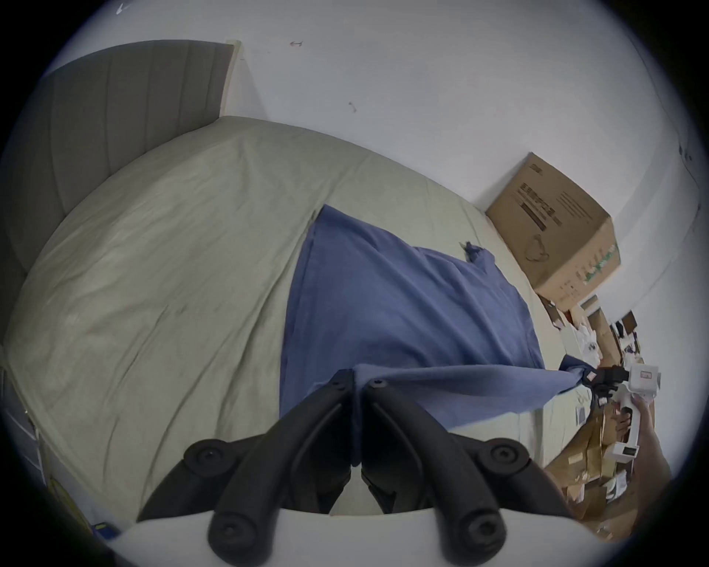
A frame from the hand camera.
### Estimate the camera's range to point column 457, row 334. (in mm)
302

### distance point column 229, row 208 and point column 235, row 380
(in mm)
274

### If I drew a straight line from point column 176, row 352 to point column 361, row 430, how long would it be? (in mm)
199

### Tell me how far into the scene point column 176, row 352 sits, measured from the camera. (in mm)
157

### Depth-wise, which is further back, point column 235, row 380 or point column 361, row 430?
point column 235, row 380

